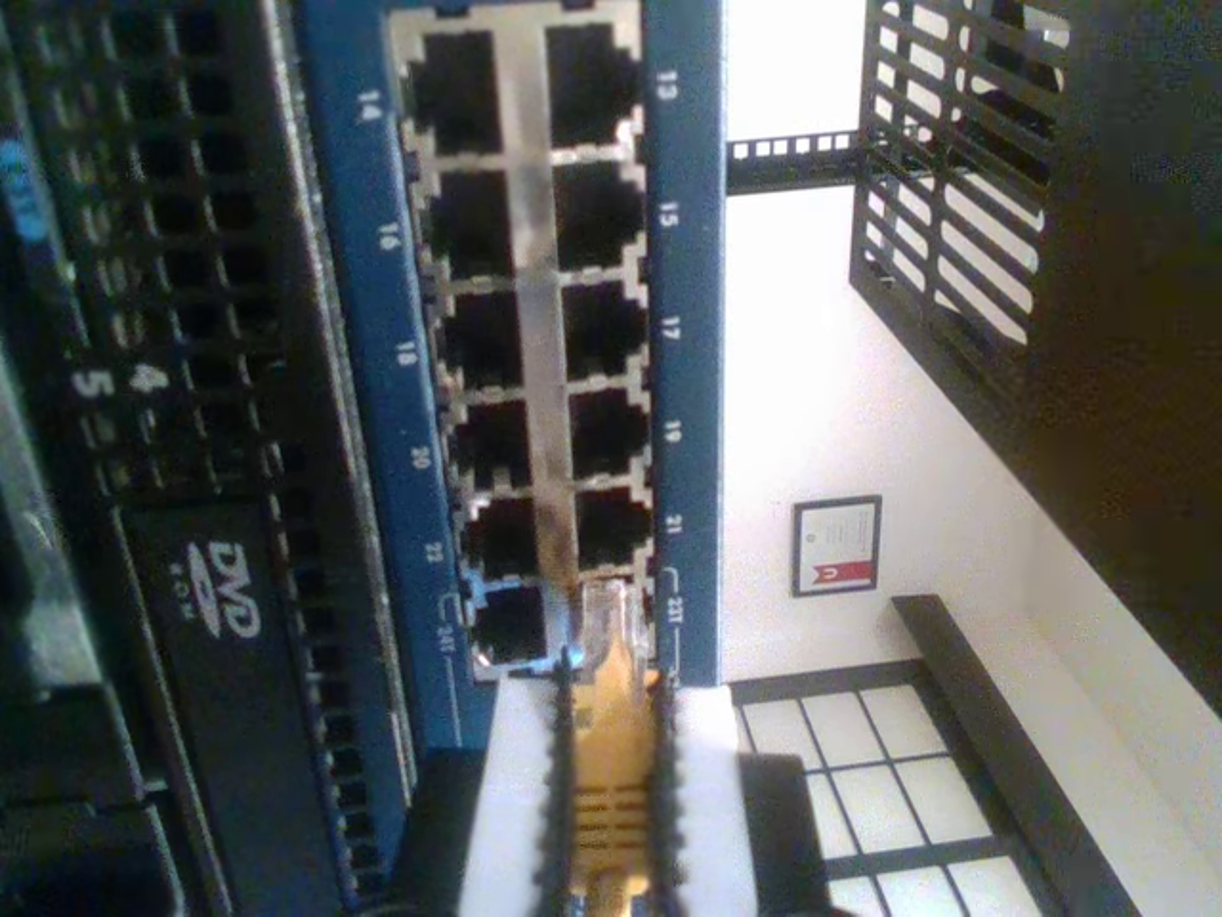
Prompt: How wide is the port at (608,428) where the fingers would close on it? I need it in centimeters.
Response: Somewhere near 1.0 centimeters.

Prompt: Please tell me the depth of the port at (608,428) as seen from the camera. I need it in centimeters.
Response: Around 15.0 centimeters.

